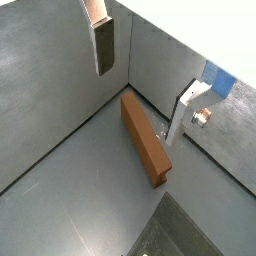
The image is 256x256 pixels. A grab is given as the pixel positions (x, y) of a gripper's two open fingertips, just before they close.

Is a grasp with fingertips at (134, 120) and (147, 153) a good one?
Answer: No

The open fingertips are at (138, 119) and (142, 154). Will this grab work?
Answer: No

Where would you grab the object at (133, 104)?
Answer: [[125, 143], [154, 129]]

